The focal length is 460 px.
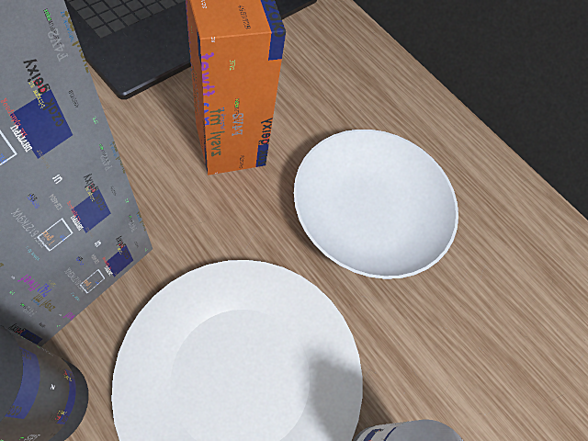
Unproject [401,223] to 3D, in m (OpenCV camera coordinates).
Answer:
(0.121, 0.004, 0.522)

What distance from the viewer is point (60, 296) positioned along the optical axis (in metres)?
0.384

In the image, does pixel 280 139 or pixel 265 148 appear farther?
pixel 280 139

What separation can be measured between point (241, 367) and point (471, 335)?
0.785 ft

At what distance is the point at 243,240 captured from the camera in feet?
1.611

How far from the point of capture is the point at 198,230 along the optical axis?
0.489 meters

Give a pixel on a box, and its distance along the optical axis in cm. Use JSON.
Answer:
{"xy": [234, 78], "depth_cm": 39.2}

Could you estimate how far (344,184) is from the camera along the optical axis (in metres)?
0.534

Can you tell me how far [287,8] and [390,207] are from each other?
320mm

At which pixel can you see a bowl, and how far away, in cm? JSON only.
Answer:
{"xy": [376, 204], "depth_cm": 52.8}

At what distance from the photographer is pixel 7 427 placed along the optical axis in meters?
0.274

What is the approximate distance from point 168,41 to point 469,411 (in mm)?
541

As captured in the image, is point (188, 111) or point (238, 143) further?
point (188, 111)

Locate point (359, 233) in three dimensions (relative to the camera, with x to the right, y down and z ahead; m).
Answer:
(0.072, 0.015, 0.509)

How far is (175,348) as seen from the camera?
429mm

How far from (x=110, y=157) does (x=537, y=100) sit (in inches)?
25.12

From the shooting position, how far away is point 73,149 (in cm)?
27.9

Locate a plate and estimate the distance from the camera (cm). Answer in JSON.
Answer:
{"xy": [238, 361], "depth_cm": 43.3}

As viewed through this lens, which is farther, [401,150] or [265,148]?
[401,150]

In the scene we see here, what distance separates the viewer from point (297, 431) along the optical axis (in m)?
0.412
